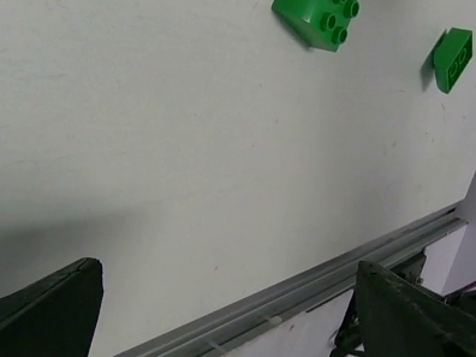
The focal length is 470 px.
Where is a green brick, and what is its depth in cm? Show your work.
Position in the image: (453, 49)
Endpoints: (436, 80), (466, 30)
Apparent span = √((466 - 436)² + (80 - 30)²) = 58 px
Real span ≈ 4.9 cm
Depth = focal length × real span / apparent span = 470 × 4.9 / 58 = 39.7 cm
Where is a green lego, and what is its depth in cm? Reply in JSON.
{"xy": [315, 3], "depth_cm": 24.9}
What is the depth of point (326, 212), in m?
0.394
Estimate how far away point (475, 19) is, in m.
0.470
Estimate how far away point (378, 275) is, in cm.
12.7
